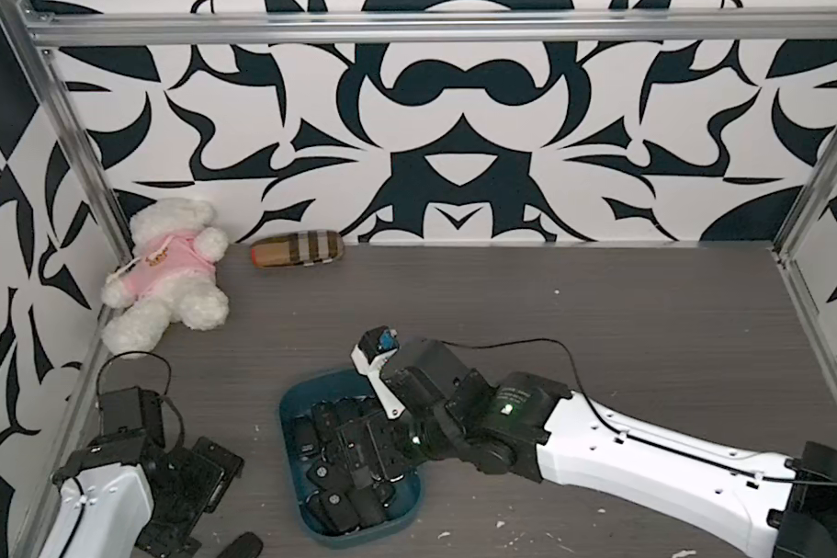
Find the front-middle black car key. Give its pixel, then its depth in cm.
(307, 438), 96.2 cm
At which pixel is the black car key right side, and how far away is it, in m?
(392, 463), 0.697 m
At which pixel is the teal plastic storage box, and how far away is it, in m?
(303, 391), 0.967 m
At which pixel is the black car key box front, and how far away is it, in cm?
(327, 511), 89.1 cm
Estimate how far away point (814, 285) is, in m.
1.205
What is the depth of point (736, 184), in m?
1.169
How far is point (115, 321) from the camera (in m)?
1.012
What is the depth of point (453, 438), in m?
0.600
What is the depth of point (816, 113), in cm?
106.3
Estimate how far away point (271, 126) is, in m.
1.078
